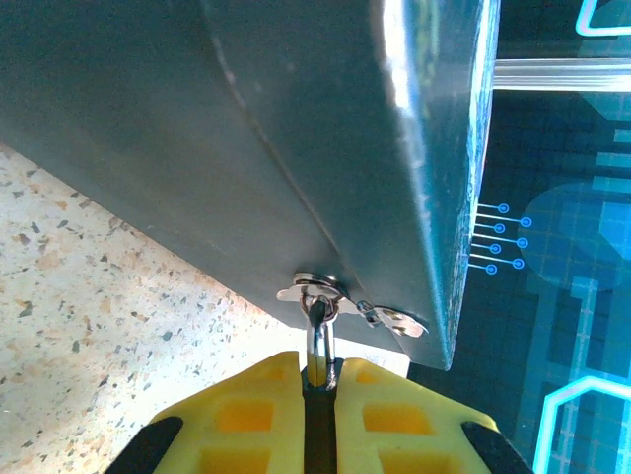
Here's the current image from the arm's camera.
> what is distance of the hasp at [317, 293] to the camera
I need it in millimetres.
95 millimetres or so.
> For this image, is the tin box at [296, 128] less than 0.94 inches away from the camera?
no
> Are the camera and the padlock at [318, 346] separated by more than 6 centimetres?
yes
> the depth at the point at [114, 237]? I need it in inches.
The camera is 4.0 inches from the point at [114, 237].
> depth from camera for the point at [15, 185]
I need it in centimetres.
Around 7.8 centimetres.
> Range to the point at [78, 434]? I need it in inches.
Looks like 4.0 inches.
